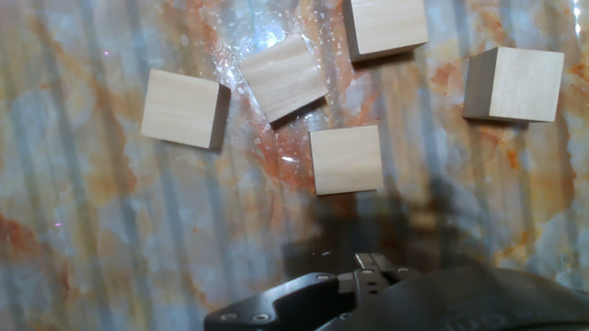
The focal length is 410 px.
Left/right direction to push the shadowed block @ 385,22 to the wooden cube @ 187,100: left.
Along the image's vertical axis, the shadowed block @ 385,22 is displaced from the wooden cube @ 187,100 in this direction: up.
